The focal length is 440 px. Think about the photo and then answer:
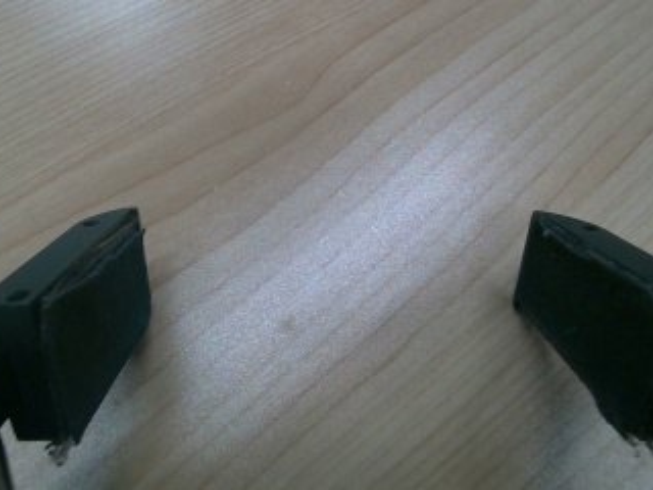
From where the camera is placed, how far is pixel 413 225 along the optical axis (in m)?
0.113

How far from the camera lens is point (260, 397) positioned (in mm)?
94

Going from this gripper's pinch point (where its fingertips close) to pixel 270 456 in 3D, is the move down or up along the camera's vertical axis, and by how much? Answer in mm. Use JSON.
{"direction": "down", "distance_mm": 35}

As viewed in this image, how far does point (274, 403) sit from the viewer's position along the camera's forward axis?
0.094 m

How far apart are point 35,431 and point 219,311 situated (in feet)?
0.143

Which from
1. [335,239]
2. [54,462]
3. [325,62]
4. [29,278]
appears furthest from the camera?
[325,62]

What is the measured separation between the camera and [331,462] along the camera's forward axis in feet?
0.295

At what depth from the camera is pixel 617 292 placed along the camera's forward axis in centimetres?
7.1

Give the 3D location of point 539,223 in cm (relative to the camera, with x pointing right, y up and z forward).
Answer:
(4.1, 0.4, 8.8)

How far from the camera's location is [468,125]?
127 mm

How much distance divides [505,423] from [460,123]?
7.9 centimetres

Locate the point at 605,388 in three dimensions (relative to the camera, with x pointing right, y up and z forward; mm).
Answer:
(46, -24, 76)

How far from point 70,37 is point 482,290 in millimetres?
138

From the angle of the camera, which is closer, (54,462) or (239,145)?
(54,462)

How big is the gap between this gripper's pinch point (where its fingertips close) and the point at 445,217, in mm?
30

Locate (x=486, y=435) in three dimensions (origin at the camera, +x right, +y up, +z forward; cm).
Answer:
(3.4, -4.0, 9.4)

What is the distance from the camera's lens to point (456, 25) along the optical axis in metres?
0.142

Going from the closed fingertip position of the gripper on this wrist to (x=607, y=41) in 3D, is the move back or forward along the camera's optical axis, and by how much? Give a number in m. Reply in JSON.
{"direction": "forward", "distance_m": 0.030}

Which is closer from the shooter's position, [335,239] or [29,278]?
[29,278]

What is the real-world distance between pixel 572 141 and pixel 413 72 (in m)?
0.049

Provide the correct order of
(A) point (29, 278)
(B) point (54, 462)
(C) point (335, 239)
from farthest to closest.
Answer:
1. (C) point (335, 239)
2. (B) point (54, 462)
3. (A) point (29, 278)

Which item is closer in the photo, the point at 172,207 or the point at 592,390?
the point at 592,390

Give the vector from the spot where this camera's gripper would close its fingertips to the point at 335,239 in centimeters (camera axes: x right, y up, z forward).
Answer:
(-0.2, 0.9, -0.4)

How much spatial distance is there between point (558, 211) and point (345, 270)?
5.9cm

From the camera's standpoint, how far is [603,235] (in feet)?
0.268

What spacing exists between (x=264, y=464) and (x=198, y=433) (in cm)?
1.5

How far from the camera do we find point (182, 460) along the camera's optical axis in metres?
0.088
